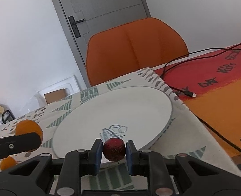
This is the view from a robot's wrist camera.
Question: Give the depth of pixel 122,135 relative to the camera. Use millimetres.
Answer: 270 millimetres.

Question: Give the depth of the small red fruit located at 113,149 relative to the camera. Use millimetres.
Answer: 125 millimetres.

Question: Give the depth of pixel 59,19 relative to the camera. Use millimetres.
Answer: 1458 millimetres.

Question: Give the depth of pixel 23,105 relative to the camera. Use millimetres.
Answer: 1724 millimetres.

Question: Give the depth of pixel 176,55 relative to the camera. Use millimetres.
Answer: 713 millimetres.

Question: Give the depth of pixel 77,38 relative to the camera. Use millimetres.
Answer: 1561 millimetres.

